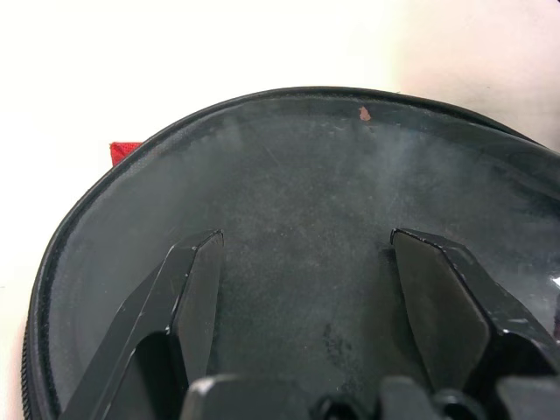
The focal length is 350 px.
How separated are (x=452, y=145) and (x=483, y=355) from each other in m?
0.092

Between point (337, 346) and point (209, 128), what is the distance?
9.3 centimetres

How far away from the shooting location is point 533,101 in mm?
162

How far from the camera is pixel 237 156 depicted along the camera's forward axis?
0.133 metres

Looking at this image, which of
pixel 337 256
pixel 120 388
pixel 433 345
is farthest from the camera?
pixel 337 256

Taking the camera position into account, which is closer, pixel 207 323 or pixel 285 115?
pixel 207 323

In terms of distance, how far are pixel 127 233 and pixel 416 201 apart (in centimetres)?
9.8

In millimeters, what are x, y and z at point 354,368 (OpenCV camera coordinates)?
(18, 39, 86)

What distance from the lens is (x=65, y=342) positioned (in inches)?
3.42

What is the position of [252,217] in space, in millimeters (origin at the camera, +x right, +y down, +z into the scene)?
(-10, 2, 119)

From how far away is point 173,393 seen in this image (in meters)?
0.062

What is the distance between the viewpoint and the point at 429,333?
7.7 cm

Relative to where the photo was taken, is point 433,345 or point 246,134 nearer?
point 433,345

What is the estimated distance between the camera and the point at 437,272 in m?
0.077

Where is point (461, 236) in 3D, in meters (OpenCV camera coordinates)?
(0.058, 0.008, 0.112)

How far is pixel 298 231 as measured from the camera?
11.5 cm

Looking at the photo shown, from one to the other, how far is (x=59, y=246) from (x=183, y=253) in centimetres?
4.9

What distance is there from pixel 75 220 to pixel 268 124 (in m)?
0.077

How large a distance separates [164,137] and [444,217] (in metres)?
0.105

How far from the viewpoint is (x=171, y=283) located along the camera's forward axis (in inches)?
2.70

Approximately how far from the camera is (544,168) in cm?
11.8

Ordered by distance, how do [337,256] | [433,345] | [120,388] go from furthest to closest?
[337,256] > [433,345] > [120,388]

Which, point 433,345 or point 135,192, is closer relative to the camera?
point 433,345
